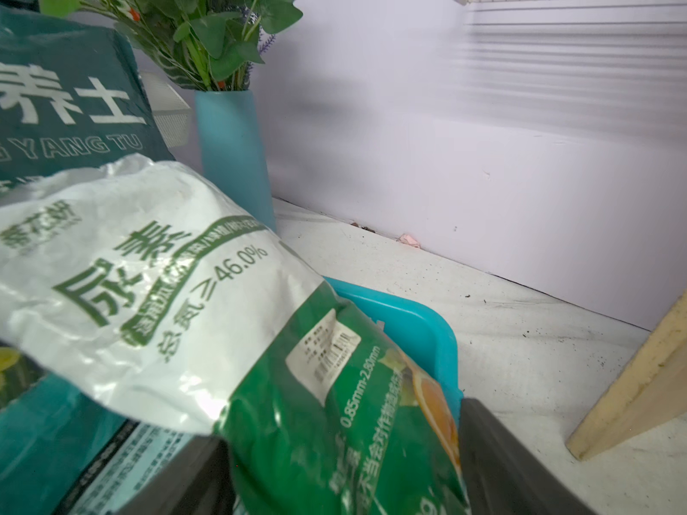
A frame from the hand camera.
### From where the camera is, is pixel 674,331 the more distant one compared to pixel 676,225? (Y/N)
N

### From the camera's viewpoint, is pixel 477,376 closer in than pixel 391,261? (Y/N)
Y

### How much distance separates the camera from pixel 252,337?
9.3cm

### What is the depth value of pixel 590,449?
22.8cm

